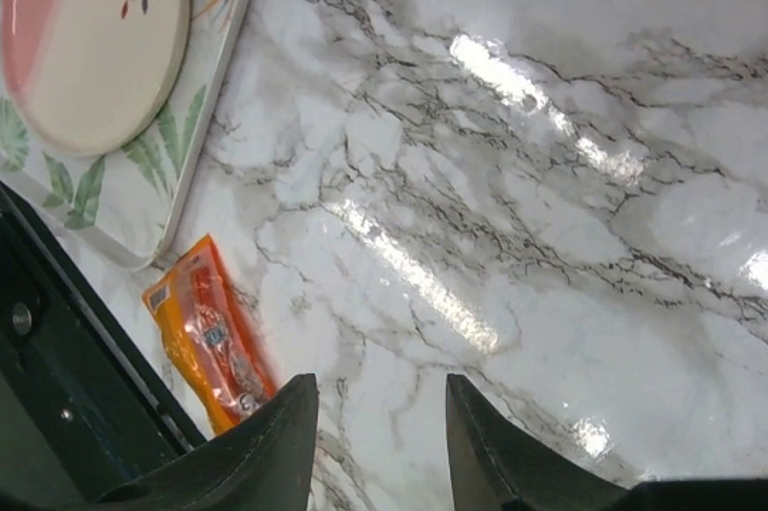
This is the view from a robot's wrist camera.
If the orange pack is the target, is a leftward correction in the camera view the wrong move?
no
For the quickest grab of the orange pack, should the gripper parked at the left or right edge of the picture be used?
left
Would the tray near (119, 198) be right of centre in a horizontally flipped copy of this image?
yes
